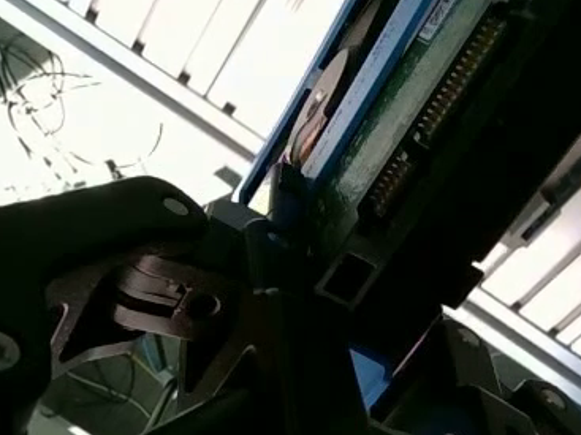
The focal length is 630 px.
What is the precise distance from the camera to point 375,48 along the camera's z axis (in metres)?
0.155

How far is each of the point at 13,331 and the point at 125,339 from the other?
3.9 cm

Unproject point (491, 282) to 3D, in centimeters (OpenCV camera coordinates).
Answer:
(16.2, 5.3, 50.4)

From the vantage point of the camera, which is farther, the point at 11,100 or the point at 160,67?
the point at 11,100

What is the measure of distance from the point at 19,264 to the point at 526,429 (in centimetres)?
8.2

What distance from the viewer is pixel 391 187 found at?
0.382 feet

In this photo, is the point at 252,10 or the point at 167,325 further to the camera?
the point at 252,10

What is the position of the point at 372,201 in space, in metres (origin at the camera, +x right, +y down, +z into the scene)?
(0.015, -0.003, 0.118)

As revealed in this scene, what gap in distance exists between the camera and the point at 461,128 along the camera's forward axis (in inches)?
4.33

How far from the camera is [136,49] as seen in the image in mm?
474

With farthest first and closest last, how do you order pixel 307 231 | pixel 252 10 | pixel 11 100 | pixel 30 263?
pixel 11 100
pixel 252 10
pixel 307 231
pixel 30 263

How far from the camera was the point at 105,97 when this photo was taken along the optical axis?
1.386 metres

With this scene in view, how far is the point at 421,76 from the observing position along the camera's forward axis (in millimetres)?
121

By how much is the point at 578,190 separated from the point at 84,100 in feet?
3.835

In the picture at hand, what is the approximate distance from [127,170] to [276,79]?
1.046m

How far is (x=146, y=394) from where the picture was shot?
1.729 metres

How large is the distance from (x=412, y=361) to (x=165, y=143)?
133.4 centimetres

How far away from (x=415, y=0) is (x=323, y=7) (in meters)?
0.310

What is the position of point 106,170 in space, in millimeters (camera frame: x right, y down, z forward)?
(-425, -108, 1454)

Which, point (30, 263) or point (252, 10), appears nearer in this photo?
point (30, 263)

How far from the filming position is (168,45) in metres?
0.467

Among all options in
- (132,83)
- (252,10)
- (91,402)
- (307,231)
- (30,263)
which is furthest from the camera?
(91,402)

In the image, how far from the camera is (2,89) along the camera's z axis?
1408 mm
